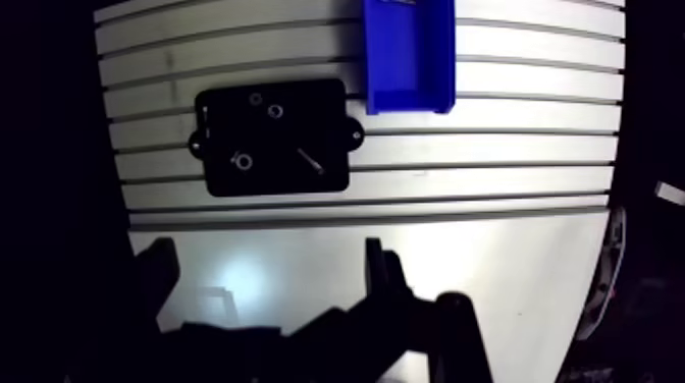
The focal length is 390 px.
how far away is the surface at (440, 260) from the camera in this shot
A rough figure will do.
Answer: Maybe 58 centimetres.
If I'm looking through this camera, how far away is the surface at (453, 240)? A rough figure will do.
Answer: The camera is 56 centimetres from the surface at (453, 240).
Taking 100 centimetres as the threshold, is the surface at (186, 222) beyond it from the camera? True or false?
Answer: False.
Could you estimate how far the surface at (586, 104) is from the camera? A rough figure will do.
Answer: I'd estimate 49 centimetres.
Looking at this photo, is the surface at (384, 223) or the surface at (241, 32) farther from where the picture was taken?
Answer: The farther one is the surface at (384, 223).
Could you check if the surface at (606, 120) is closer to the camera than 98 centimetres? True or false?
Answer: True.
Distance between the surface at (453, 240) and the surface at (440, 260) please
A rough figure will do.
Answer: About 4 centimetres, straight-line.
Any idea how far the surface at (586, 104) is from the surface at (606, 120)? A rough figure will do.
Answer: About 5 centimetres apart.
